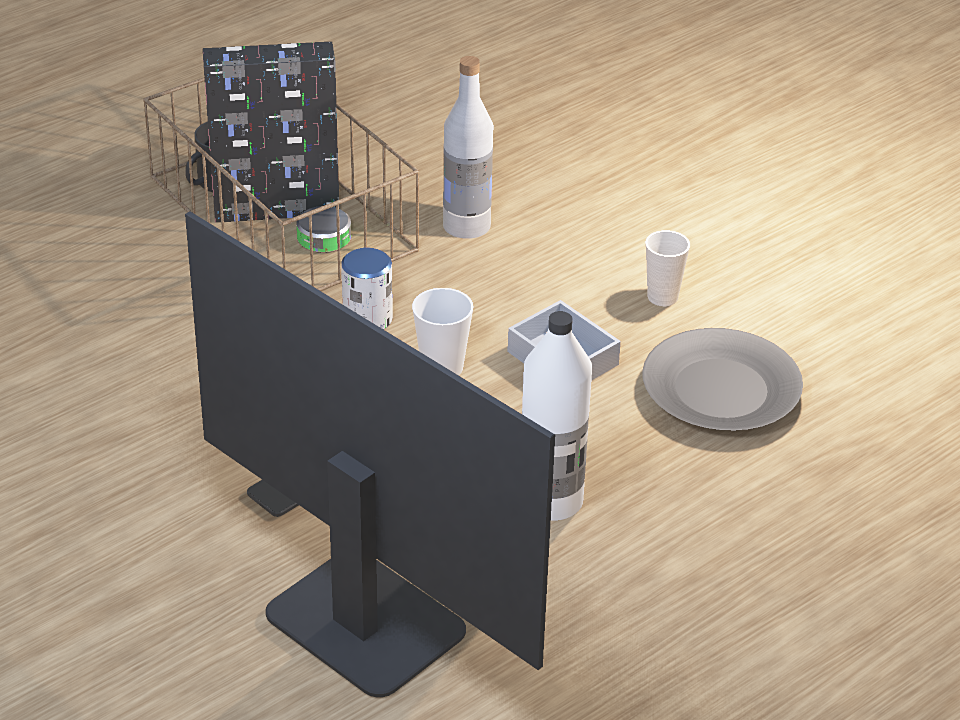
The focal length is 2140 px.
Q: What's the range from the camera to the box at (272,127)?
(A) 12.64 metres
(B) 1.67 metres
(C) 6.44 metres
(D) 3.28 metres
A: (D)
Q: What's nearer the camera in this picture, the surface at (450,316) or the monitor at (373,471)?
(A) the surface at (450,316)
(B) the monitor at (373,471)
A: (B)
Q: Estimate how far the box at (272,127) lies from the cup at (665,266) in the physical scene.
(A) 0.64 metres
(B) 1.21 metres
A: (A)
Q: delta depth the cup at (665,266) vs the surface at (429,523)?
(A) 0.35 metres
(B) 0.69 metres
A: (B)
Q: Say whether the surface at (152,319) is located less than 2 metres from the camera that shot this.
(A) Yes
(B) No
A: (B)
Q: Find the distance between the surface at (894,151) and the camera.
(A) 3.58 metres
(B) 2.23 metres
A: (A)
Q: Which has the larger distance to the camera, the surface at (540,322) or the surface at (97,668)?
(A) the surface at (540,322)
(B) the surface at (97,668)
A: (A)
